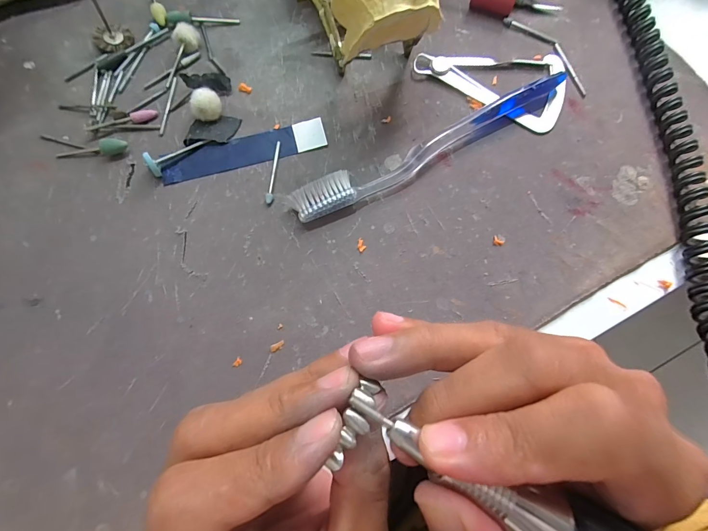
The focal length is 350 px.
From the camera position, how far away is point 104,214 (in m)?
0.207

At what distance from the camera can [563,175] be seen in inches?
8.39

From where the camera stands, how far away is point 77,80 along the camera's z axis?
0.769ft

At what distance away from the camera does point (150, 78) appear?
0.237 m

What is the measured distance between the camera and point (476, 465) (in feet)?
0.281

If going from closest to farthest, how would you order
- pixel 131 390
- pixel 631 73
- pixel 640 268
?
pixel 131 390 < pixel 640 268 < pixel 631 73

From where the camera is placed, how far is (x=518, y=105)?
0.218 metres

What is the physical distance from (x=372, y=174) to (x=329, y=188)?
0.105ft

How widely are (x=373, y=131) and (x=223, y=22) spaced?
14.2cm

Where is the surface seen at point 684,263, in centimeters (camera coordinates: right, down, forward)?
(18.7, -0.1, 19.7)

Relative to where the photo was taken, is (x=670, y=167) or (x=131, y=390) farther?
(x=670, y=167)

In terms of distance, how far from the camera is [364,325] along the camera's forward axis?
18.9cm

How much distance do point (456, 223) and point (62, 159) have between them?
0.248 metres

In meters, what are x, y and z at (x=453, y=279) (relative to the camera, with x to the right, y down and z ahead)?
(0.056, 0.008, 0.196)

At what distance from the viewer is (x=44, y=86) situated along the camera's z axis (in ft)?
0.762

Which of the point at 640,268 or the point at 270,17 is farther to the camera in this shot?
the point at 270,17

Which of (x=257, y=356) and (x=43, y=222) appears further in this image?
(x=43, y=222)

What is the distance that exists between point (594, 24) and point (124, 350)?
0.370 m

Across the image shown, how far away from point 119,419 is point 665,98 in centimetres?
36.7

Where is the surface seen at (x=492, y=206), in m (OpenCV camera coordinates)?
(0.082, -0.035, 0.207)

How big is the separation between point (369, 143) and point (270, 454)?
0.185 meters

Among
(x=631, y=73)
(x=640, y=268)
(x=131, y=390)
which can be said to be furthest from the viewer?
(x=631, y=73)

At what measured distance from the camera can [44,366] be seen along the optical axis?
18.3 centimetres
